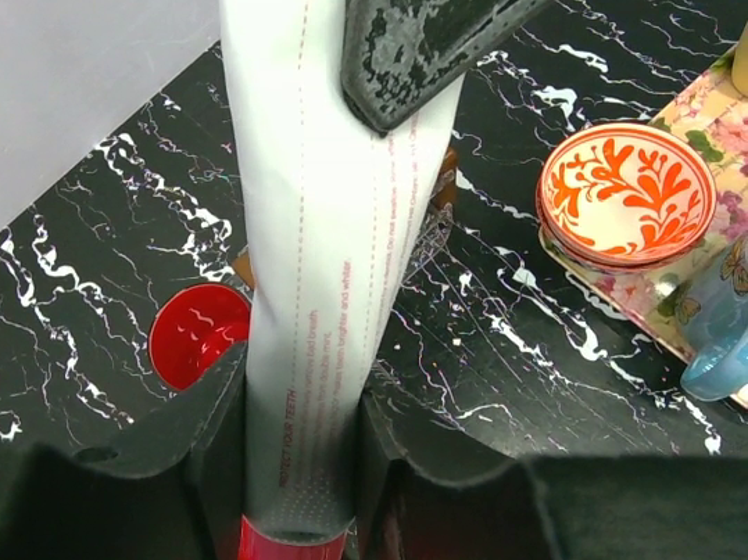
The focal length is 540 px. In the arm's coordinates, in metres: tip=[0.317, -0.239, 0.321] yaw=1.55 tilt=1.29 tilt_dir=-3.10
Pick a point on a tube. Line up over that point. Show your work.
Tube: pixel (336, 196)
Spot straight below the gripper: (299, 355)
Error right in the image ≈ 0.022 m
Error up in the image ≈ 0.006 m
Image right, in the arm's axes = (cos(yaw), sin(yaw)) = (cos(1.55), sin(1.55)) = (0.021, 1.000)
Image up, in the arm's axes = (-sin(yaw), cos(yaw)) = (-1.000, 0.021)
Move = error right × image right + error up × image up = 0.022 × (0.021, 1.000) + 0.006 × (-1.000, 0.021) = (-0.006, 0.022) m
New position = tip + move = (0.317, -0.239) + (-0.006, 0.022) = (0.311, -0.217) m
Length of the move = √((-0.006)² + 0.022²) = 0.023 m
Lined up already (within 0.02 m)? 0.023 ≥ 0.02, so no
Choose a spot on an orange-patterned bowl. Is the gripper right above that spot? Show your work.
Orange-patterned bowl: pixel (626, 190)
Spot straight below the gripper: (299, 355)
Error right in the image ≈ 0.203 m
Error up in the image ≈ 0.203 m
Image right, in the arm's axes = (cos(yaw), sin(yaw)) = (cos(1.55), sin(1.55)) = (0.021, 1.000)
Image up, in the arm's axes = (-sin(yaw), cos(yaw)) = (-1.000, 0.021)
Move = error right × image right + error up × image up = 0.203 × (0.021, 1.000) + 0.203 × (-1.000, 0.021) = (-0.199, 0.207) m
New position = tip + move = (0.317, -0.239) + (-0.199, 0.207) = (0.118, -0.032) m
Length of the move = √((-0.199)² + 0.207²) = 0.287 m
Lined up (within 0.02 m)? 0.287 ≥ 0.02, so no
